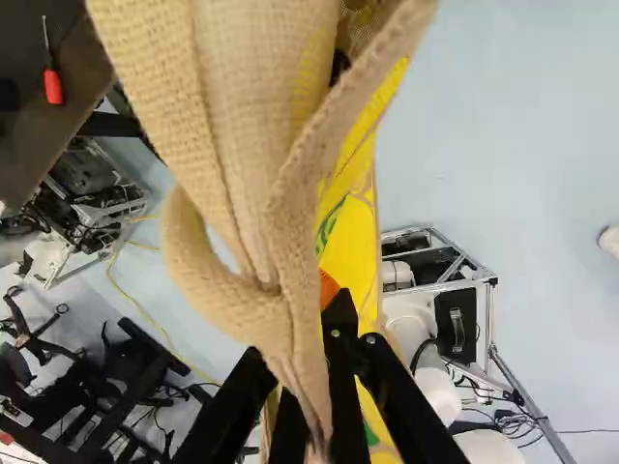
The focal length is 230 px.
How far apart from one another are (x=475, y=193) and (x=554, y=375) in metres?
1.45

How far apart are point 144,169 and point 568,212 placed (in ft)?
6.98

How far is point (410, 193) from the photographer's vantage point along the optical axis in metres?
1.12

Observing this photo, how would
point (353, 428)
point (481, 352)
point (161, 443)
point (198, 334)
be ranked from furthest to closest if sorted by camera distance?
point (161, 443), point (198, 334), point (481, 352), point (353, 428)

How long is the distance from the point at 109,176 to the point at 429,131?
58.14 inches

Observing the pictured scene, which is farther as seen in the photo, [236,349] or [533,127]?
[236,349]

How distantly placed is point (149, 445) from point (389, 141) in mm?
3363

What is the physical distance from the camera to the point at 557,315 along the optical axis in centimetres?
130.7

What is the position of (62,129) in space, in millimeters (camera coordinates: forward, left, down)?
(497, 578, -254)

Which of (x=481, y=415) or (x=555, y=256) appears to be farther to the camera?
(x=481, y=415)

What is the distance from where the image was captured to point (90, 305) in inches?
62.38

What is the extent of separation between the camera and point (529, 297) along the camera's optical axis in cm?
127.2

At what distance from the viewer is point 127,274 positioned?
143.5cm

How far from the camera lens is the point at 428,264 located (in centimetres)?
85.0

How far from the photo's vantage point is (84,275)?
1.48 m

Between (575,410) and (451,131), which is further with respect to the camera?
(575,410)

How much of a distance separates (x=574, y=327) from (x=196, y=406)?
2680 millimetres

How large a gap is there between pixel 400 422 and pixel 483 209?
1306 mm

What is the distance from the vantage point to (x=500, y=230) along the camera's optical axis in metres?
1.15

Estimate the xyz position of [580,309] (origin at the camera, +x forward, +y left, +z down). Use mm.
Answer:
(1283, -1514, 395)

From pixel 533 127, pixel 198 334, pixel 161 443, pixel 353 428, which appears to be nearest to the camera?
pixel 353 428

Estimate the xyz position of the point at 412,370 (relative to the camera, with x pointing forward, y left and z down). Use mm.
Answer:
(538, -221, 303)

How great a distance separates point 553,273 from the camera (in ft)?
3.97
